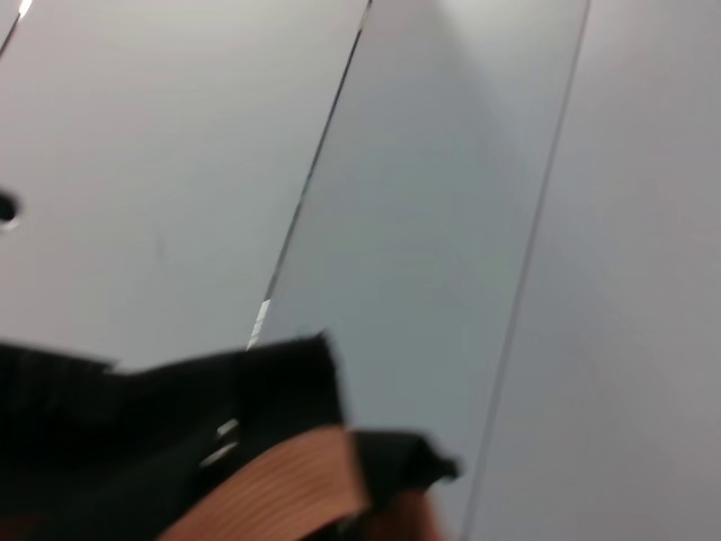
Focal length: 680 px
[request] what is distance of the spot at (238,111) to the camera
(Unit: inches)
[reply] 37.4 in
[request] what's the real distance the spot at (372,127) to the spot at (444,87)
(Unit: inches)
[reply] 4.9 in
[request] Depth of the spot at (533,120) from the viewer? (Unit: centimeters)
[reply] 77.1 cm
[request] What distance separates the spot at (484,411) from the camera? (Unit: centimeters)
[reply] 65.4 cm
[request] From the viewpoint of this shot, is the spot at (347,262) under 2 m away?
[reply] yes
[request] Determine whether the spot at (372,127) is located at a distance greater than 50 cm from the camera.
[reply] yes
